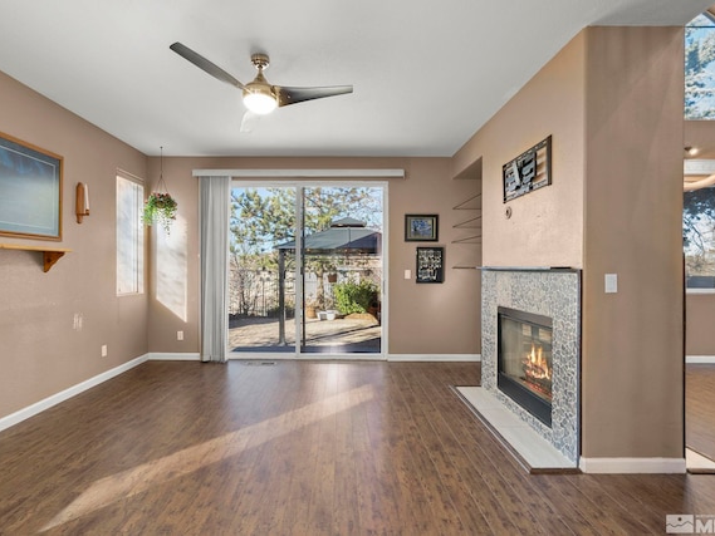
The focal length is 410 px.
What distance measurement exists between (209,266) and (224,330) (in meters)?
0.87

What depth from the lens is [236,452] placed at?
2.73 meters

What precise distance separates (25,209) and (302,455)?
2978 millimetres

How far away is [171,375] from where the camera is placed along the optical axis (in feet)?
15.1

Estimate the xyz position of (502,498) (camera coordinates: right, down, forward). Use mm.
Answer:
(790, 1270, 2263)

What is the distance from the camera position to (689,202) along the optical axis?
18.4 ft

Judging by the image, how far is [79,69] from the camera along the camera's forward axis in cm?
296

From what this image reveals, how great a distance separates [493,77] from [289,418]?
320 centimetres

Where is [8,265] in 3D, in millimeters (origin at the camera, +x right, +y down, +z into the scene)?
(-2757, -20, 3081)

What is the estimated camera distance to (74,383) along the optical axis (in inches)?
152

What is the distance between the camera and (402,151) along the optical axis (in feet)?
17.2

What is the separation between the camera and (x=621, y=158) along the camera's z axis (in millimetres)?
2590

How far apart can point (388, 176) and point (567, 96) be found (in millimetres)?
2856

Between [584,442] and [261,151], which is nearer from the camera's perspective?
[584,442]

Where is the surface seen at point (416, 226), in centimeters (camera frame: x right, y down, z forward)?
(79, -56, 551)

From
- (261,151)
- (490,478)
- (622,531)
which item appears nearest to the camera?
(622,531)

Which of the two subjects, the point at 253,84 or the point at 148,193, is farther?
the point at 148,193

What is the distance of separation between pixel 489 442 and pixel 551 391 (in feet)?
1.89

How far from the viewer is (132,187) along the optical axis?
5.08 m

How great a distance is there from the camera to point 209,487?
229 cm

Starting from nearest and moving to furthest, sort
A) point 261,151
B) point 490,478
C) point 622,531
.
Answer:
point 622,531 < point 490,478 < point 261,151

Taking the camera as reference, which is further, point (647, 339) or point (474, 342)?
point (474, 342)

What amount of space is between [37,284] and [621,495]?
4510 mm
